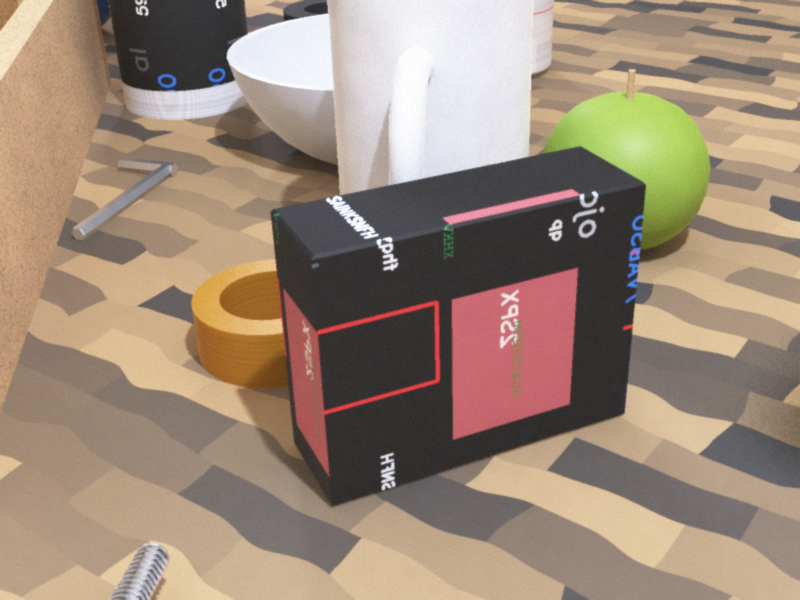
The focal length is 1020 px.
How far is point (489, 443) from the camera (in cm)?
27.5
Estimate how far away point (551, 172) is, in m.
0.265
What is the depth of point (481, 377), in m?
0.264
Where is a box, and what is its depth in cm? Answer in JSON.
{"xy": [456, 315], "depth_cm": 25.1}
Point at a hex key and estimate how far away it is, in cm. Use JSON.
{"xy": [129, 195], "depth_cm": 43.2}
